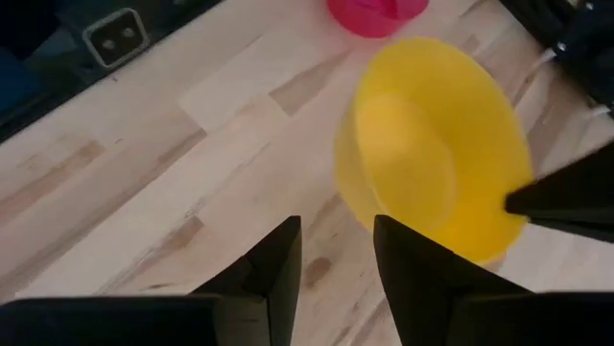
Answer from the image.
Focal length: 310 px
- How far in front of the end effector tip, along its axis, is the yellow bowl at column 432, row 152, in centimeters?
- about 9.7 centimeters
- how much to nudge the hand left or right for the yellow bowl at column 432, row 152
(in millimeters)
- 65 millimeters right
